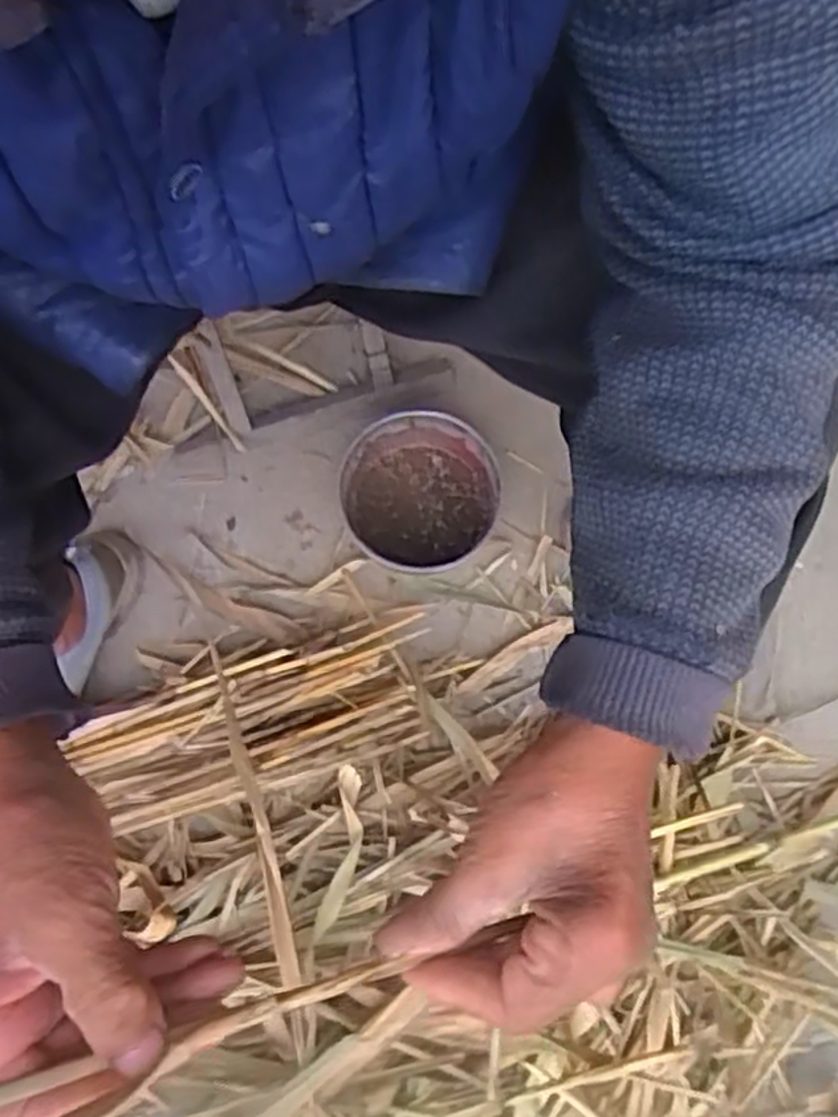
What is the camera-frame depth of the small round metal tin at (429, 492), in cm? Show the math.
Edge pixels: (420, 409), (420, 574)
True span across the line of sight ≈ 16.8 cm
Apparent span = 574 - 409 = 165 px
Focal length ≈ 850 px
Depth = focal length · true span / apparent span = 850 · 16.8 / 165 = 86.5 cm
